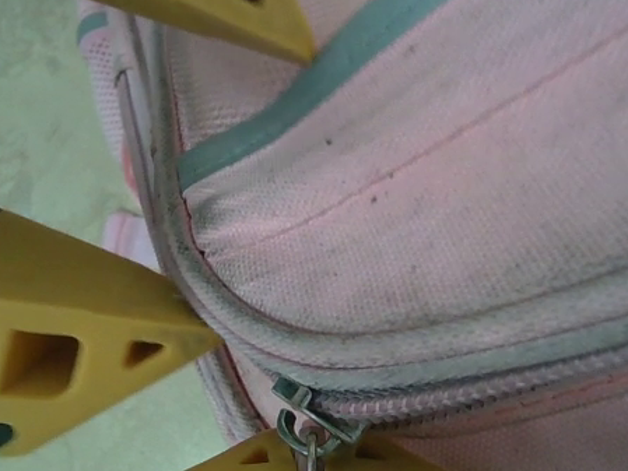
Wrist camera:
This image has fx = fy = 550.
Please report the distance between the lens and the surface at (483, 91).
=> Approx. 7.3 cm
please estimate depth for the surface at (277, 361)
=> Approx. 7.5 cm
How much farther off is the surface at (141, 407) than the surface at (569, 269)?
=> Approx. 19.0 cm
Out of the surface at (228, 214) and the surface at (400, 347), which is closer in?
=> The surface at (400, 347)
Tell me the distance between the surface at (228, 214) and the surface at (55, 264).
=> Approx. 3.6 cm
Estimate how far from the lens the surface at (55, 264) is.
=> Approx. 9.8 cm
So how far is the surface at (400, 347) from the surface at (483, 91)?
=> Approx. 3.5 cm
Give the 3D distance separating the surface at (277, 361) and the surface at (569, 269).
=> Approx. 3.9 cm
